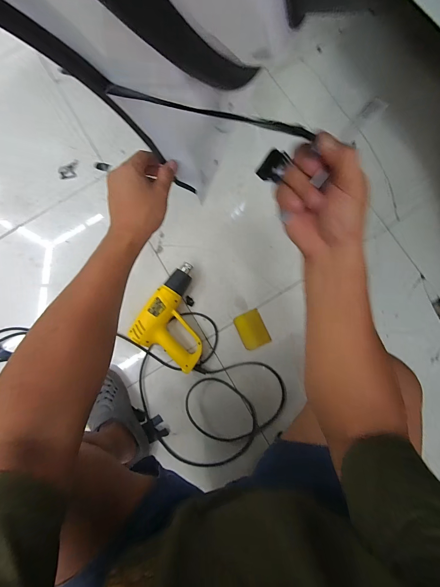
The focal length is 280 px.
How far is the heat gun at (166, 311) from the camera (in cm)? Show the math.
Opposite edges: (190, 264), (141, 346)
Real size ≈ 26.2 cm
Apparent size = √((190 - 141)² + (346 - 264)²) = 96 px
Distance = focal length · real size / apparent size = 280 · 26.2 / 96 = 76.4 cm
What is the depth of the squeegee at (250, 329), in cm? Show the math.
Opposite edges: (244, 313), (260, 347)
Real size ≈ 10.6 cm
Apparent size = √((260 - 244)² + (347 - 313)²) = 38 px
Distance = focal length · real size / apparent size = 280 · 10.6 / 38 = 78.1 cm
